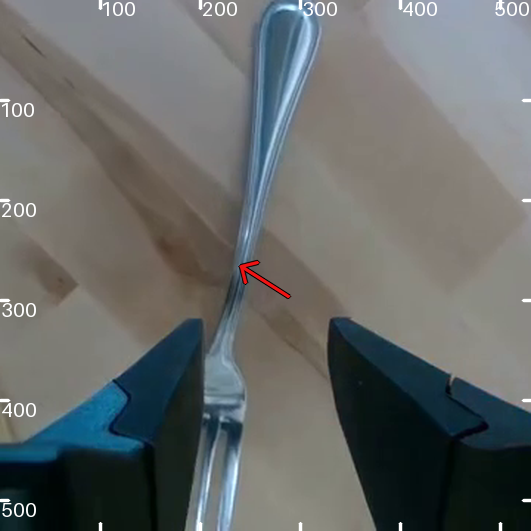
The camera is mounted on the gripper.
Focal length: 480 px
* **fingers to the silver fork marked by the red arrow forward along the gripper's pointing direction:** 0.057 meters
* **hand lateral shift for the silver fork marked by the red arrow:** left by 0.007 meters
